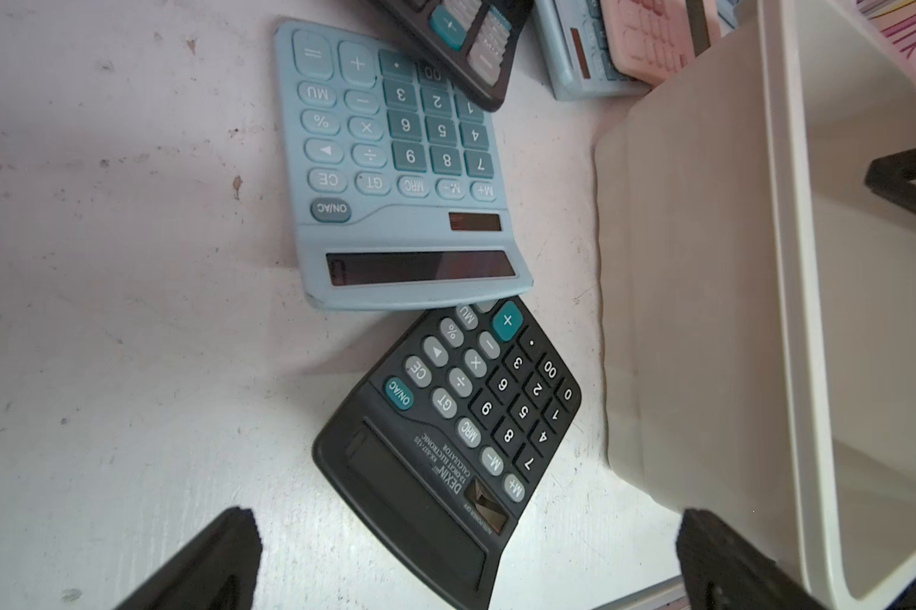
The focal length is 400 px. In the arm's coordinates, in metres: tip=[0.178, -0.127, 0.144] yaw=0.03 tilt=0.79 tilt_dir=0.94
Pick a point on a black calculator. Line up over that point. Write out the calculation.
Black calculator: pixel (454, 445)
Going straight down, the gripper lands at: (372, 452)
Offset right in the image ≈ 0.046 m
Offset up in the image ≈ -0.003 m
Image right, in the arm's axes = (cos(yaw), sin(yaw)) = (cos(0.03), sin(0.03)) = (1.000, 0.030)
Image up, in the arm's axes = (-sin(yaw), cos(yaw)) = (-0.030, 1.000)
Move = offset right × image right + offset up × image up = 0.046 × (1.000, 0.030) + (-0.003) × (-0.030, 1.000) = (0.046, -0.002) m
Target = tip + move = (0.178, -0.127) + (0.046, -0.002) = (0.224, -0.129) m
Length of the move = √(0.046² + (-0.002)²) = 0.046 m
Lined up already (within 0.02 m)? 0.046 ≥ 0.02, so no
